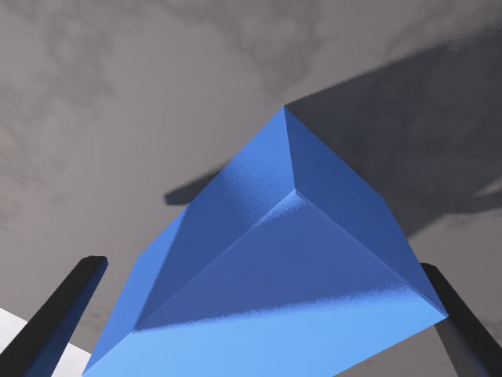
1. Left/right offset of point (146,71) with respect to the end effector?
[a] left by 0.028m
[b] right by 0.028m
[a] left by 0.028m
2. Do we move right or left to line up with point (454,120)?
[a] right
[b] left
[a] right
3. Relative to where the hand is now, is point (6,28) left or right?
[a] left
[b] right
[a] left
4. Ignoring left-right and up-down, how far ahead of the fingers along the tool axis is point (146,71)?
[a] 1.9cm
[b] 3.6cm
[a] 1.9cm
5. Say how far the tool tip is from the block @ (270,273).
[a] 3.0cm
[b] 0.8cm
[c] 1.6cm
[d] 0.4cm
[a] 3.0cm
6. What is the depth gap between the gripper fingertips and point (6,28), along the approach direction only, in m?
0.019m
